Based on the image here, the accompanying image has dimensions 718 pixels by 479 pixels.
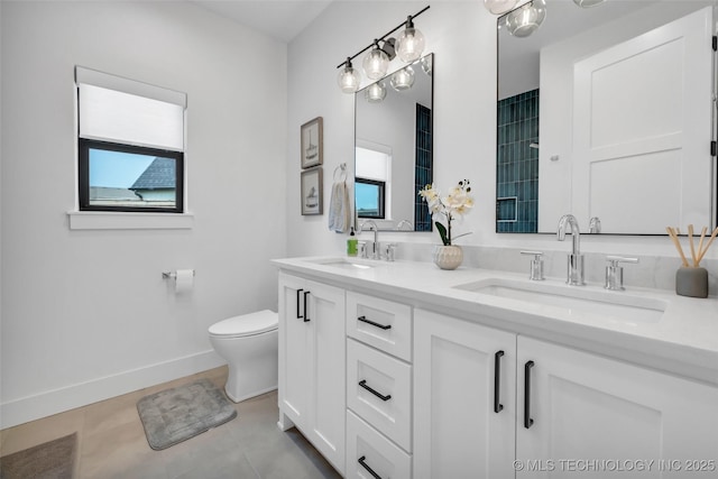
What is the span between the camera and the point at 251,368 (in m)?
2.02

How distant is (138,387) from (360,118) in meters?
2.32

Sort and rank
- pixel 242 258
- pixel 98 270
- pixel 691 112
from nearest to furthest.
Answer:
pixel 691 112, pixel 98 270, pixel 242 258

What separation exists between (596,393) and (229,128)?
2653 mm

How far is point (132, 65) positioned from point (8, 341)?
1789 millimetres

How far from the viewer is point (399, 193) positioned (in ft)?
5.99

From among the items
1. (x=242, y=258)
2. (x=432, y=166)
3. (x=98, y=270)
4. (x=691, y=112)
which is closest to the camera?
(x=691, y=112)

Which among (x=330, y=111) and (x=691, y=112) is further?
(x=330, y=111)

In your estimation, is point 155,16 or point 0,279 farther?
point 155,16

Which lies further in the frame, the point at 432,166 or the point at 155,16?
the point at 155,16

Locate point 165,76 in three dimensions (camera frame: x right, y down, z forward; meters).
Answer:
(-1.35, -1.13, 2.21)

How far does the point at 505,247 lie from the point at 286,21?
7.91 ft

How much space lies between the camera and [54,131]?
1.83 meters

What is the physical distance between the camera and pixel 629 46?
1028mm

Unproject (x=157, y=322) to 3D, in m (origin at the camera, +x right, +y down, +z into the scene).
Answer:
(-1.41, 0.58, 2.21)

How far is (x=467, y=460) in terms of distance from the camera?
835mm

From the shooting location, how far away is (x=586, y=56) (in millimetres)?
1127

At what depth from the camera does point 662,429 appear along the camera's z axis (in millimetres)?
545

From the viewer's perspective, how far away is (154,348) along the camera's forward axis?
2199 mm

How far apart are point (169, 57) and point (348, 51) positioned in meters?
1.26

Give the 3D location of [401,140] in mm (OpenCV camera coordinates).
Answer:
(239, -562, 1804)

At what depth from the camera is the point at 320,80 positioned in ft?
7.89

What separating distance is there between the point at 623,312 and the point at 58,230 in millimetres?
2698
